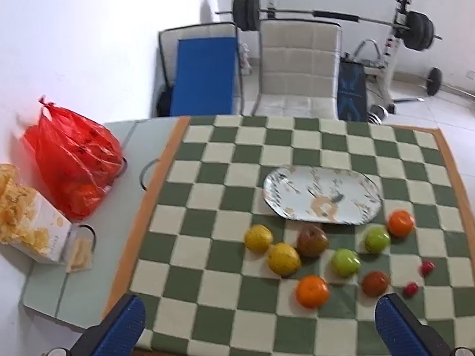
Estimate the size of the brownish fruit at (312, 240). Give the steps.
Physical span: about 6.3 cm
Edge pixels: (306, 257), (318, 227)
Span in the image = sqrt((318 - 306)^2 + (257 - 227)^2) = 32 px
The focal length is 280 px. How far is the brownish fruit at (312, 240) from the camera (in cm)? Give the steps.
Distance from the camera = focal length * physical span / span in the image = 280 * 6.3 / 32 = 55.1 cm
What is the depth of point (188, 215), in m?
0.640
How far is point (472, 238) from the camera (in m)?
0.564
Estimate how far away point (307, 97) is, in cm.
135.3
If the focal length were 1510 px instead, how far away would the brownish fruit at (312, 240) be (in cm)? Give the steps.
Distance from the camera = focal length * physical span / span in the image = 1510 * 6.3 / 32 = 297.3 cm
